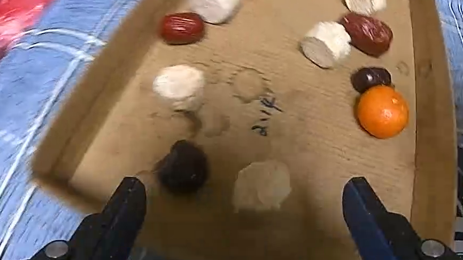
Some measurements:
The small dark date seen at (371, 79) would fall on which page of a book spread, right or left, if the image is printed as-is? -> Right
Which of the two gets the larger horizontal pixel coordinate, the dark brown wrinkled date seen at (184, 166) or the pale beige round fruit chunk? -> The pale beige round fruit chunk
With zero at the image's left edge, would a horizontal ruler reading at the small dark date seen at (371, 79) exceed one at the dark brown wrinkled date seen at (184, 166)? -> Yes
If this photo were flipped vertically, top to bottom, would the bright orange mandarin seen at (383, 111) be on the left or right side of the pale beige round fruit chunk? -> Right
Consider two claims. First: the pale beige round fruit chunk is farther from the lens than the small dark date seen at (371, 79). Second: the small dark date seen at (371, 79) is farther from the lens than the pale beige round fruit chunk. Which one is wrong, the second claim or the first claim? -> The first claim
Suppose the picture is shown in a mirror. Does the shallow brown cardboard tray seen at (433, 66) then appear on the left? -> Yes
